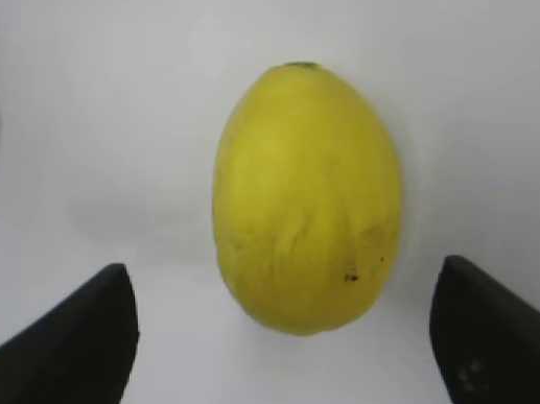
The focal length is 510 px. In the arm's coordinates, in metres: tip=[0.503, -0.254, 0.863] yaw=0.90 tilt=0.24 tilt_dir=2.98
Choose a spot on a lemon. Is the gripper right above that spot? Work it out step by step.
Lemon: at (306, 199)
Spot straight below the gripper: (287, 295)
Offset right in the picture: about 0.004 m
Offset up in the picture: about 0.024 m
Picture right, in the arm's axes = (cos(yaw), sin(yaw)) = (cos(0.90), sin(0.90)) = (0.622, 0.783)
Picture up, in the arm's axes = (-sin(yaw), cos(yaw)) = (-0.783, 0.622)
Move = offset right * picture right + offset up * picture up = 0.004 * (0.622, 0.783) + 0.024 * (-0.783, 0.622) = (-0.016, 0.018) m
New position = tip + move = (0.503, -0.254) + (-0.016, 0.018) = (0.487, -0.236) m
Length of the move = sqrt((-0.016)^2 + 0.018^2) = 0.024 m
Lined up (within 0.02 m)? 0.024 >= 0.02, so no
